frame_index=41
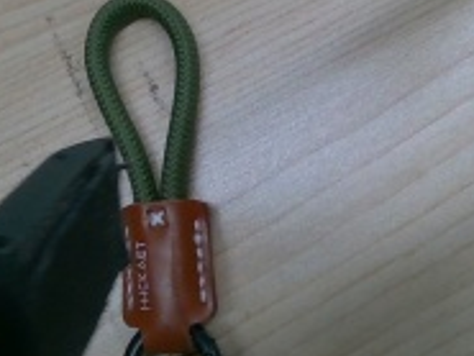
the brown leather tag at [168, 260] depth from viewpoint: 5.8 inches
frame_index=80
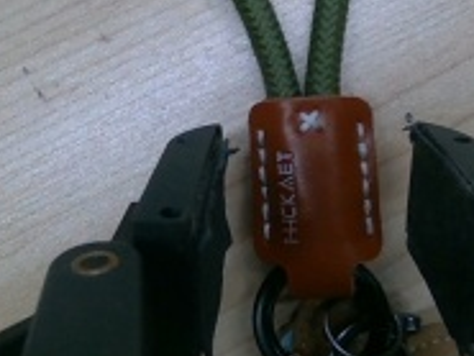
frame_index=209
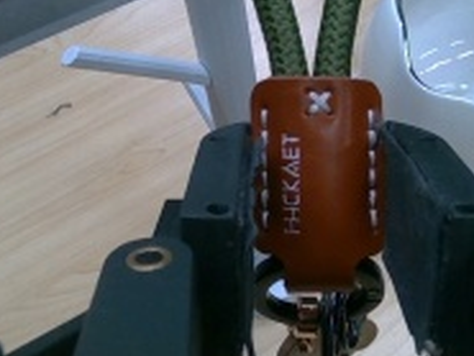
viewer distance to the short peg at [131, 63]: 7.1 inches
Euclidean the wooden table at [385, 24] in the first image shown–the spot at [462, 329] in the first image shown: 3.4 inches
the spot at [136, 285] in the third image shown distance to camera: 2.7 inches
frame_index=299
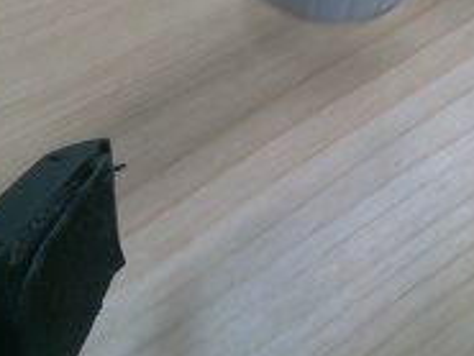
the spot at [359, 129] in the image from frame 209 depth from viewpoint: 3.7 inches
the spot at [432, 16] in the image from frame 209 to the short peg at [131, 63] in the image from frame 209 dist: 8.1 inches
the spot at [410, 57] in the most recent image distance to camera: 6.4 inches
